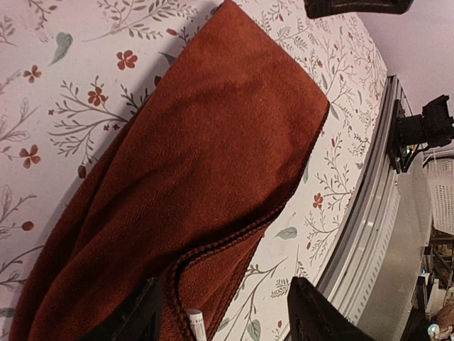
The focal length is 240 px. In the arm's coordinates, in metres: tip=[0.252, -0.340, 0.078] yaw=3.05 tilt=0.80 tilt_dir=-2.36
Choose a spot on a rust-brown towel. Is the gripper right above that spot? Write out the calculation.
Rust-brown towel: at (177, 205)
Where the gripper would land: (183, 266)
Gap right in the image ~ 0.003 m
Gap up in the image ~ 0.035 m
Image right, in the arm's axes = (cos(yaw), sin(yaw)) = (cos(3.05), sin(3.05)) = (-0.996, 0.091)
Image up, in the arm's axes = (-sin(yaw), cos(yaw)) = (-0.091, -0.996)
Move = gap right * image right + gap up * image up = 0.003 * (-0.996, 0.091) + 0.035 * (-0.091, -0.996) = (-0.006, -0.035) m
New position = tip + move = (0.252, -0.340) + (-0.006, -0.035) = (0.246, -0.375) m
Distance to move = sqrt((-0.006)**2 + (-0.035)**2) = 0.036 m
Lined up (within 0.02 m)? 0.036 >= 0.02, so no
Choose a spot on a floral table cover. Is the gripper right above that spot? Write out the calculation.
Floral table cover: at (82, 62)
Where the gripper would land: (183, 266)
Gap right in the image ~ -0.068 m
Gap up in the image ~ 0.129 m
Image right, in the arm's axes = (cos(yaw), sin(yaw)) = (cos(3.05), sin(3.05)) = (-0.996, 0.091)
Image up, in the arm's axes = (-sin(yaw), cos(yaw)) = (-0.091, -0.996)
Move = gap right * image right + gap up * image up = -0.068 * (-0.996, 0.091) + 0.129 * (-0.091, -0.996) = (0.056, -0.135) m
New position = tip + move = (0.252, -0.340) + (0.056, -0.135) = (0.308, -0.475) m
Distance to move = sqrt(0.056**2 + (-0.135)**2) = 0.146 m
Lined up (within 0.02 m)? 0.146 >= 0.02, so no
